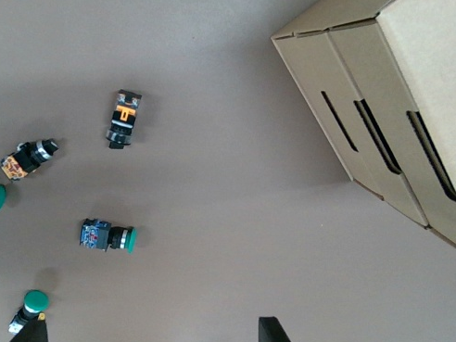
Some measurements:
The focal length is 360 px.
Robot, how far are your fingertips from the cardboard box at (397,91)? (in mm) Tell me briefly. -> The distance from the fingertips to the cardboard box at (397,91) is 238 mm.
